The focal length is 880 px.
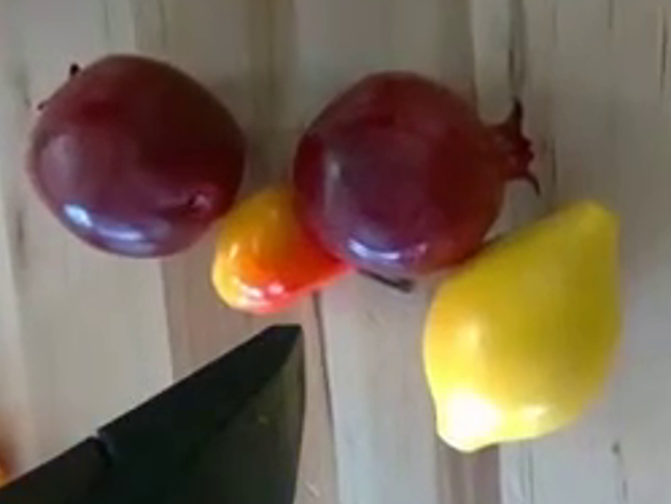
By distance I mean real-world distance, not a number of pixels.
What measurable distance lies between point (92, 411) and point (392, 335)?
89 millimetres

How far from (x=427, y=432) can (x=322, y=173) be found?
83mm

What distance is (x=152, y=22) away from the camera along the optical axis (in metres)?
0.230

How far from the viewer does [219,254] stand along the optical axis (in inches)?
8.28

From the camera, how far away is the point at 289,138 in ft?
0.743

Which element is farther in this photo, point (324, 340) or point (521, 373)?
point (324, 340)

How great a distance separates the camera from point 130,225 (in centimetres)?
20.0

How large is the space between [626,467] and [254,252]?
110 millimetres

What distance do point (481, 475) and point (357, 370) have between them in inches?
1.70

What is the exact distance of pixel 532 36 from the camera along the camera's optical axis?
0.207m

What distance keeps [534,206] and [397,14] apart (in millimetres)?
58

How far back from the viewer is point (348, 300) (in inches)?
9.07

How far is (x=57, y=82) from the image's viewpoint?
239 millimetres

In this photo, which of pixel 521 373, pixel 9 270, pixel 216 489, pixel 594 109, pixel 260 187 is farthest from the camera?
pixel 9 270

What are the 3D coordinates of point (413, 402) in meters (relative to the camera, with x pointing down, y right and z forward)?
(0.040, 0.021, 0.231)

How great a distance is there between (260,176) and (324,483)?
8.5cm

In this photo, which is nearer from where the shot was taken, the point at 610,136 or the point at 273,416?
the point at 273,416

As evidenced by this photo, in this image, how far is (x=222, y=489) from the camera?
8.0 centimetres

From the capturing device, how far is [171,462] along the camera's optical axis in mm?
74

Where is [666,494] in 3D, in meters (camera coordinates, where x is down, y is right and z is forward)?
(0.063, 0.086, 0.219)

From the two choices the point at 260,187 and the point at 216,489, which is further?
the point at 260,187

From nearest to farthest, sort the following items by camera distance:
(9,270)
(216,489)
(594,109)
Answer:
(216,489) → (594,109) → (9,270)

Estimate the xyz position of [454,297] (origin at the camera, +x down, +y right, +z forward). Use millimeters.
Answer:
(10, 27, 192)
